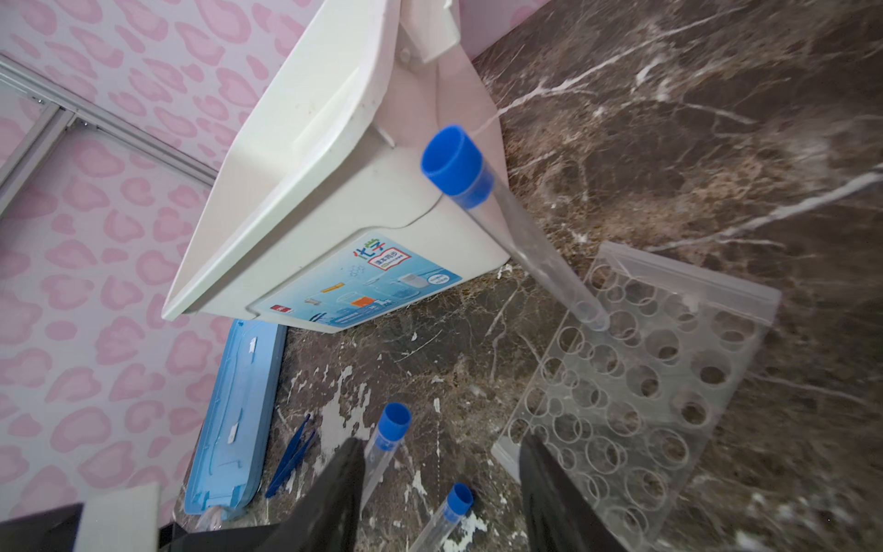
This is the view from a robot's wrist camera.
[request] Stretching a string straight from the camera to each, which of the blue tweezers @ column 295, row 451 or the blue lid @ column 393, row 424 needs more string?
[reply] The blue tweezers
[request] If this photo were printed as a transparency, would the blue tweezers @ column 295, row 451 appear on the right or left when viewed face-up?
[reply] Left
